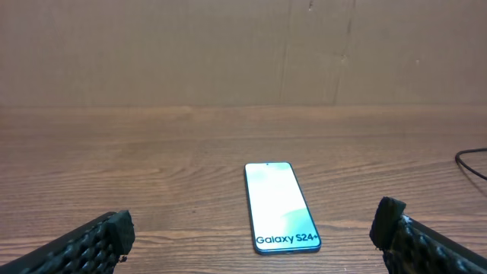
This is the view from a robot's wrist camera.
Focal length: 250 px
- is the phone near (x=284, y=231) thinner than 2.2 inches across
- No
